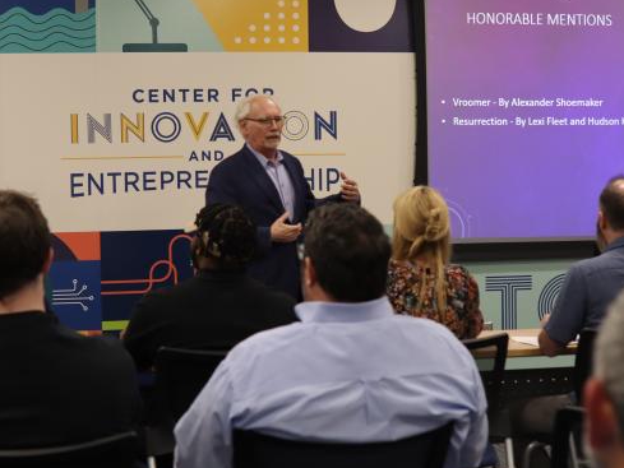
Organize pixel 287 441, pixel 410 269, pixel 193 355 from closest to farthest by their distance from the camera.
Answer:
1. pixel 287 441
2. pixel 193 355
3. pixel 410 269

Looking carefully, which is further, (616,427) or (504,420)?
(504,420)

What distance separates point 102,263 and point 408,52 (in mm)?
2118

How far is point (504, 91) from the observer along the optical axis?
19.6ft

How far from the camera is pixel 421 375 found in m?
1.95

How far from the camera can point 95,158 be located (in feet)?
18.0

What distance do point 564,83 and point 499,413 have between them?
10.8 feet

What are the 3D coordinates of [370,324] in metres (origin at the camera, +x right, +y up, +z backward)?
(0.12, -0.18, -1.98)

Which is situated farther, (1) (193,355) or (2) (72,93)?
(2) (72,93)

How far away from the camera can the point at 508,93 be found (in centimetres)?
597

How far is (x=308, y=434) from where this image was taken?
185 centimetres

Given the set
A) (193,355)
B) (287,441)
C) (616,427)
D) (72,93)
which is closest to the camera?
(616,427)

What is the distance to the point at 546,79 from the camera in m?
6.03

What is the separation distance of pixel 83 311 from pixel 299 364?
3831 millimetres

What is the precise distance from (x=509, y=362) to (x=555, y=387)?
6.90 feet

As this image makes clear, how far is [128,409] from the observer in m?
2.01

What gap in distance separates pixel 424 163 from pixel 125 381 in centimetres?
400

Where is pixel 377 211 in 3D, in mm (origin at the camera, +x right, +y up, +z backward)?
(371, 131, -5766)

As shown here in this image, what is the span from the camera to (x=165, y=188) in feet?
18.3

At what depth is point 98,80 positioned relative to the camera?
5.47 m

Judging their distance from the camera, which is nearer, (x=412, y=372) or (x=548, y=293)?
(x=412, y=372)

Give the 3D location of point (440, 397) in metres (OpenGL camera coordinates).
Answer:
(0.25, -0.31, -1.95)

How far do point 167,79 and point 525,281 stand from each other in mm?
2421
